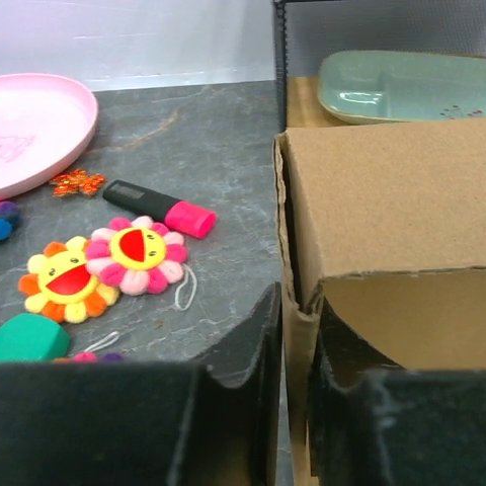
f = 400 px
**Question:** The gripper should back off from the teal dish at (367, 86); which way should it move sideways?
1: right
2: left
**Answer:** 2

**Question:** is the teal dish at (367, 86) down or up from the box at (459, 238) in the frame
1: up
2: down
**Answer:** 1

**Question:** Would a robot that picked up the teal dish at (367, 86) and carried it to the box at (459, 238) need to move it farther from the camera or closer to the camera?
1: farther
2: closer
**Answer:** 2

**Question:** Quick check: is the hand left or right of the box at (459, 238) in the frame?
1: right
2: left
**Answer:** 2

